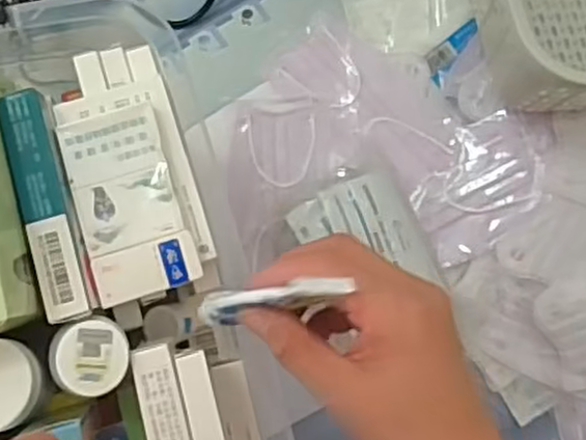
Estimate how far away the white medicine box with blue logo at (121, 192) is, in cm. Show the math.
Opposite edges: (107, 108), (156, 298)
Actual size ≈ 10.7 cm
Apparent size = √((156 - 107)² + (298 - 108)²) = 196 px
Focal length ≈ 750 px
Distance from the camera = focal length · actual size / apparent size = 750 · 10.7 / 196 = 40.9 cm
